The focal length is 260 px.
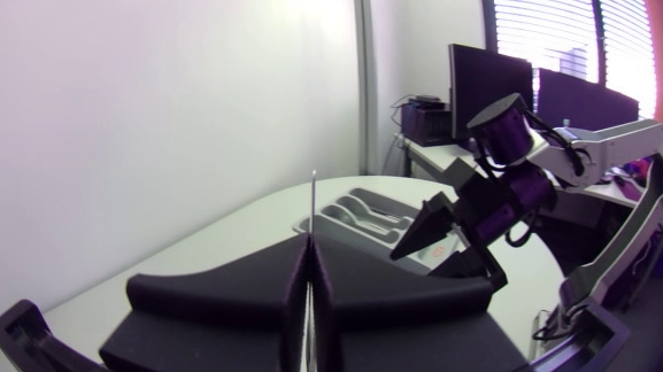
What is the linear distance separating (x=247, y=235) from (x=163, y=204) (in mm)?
255

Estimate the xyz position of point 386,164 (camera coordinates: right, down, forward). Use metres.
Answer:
(0.356, -0.134, 1.647)

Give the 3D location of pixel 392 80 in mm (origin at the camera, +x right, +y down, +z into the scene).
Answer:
(432, -718, 1665)

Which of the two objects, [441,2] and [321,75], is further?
[441,2]

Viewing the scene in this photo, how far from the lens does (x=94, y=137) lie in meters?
0.406

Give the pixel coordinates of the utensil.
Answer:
(313,210)

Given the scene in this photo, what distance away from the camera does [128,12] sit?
0.369 meters

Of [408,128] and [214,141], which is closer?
[214,141]

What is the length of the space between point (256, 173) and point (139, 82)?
49.9cm

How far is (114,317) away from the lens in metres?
0.371

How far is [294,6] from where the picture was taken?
2.653 ft

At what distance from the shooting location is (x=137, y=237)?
1.806ft

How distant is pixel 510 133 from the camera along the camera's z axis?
20.8 cm

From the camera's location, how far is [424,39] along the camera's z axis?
181.6 centimetres

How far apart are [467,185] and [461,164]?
0.029m

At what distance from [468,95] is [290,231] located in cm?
100.6

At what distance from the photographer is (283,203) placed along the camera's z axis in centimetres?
85.1

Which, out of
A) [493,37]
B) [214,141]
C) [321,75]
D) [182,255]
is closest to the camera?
[182,255]
